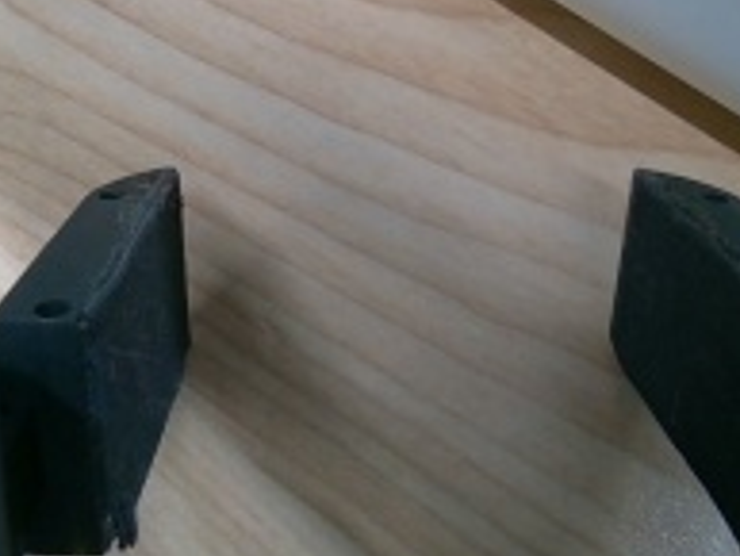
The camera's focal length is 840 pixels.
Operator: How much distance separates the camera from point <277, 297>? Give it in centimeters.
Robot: 11.0
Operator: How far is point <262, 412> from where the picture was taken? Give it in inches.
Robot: 4.1
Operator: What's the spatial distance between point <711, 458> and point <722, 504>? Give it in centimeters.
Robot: 0.4
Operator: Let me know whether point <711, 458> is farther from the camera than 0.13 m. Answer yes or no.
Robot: No.
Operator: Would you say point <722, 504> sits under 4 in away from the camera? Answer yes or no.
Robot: Yes.
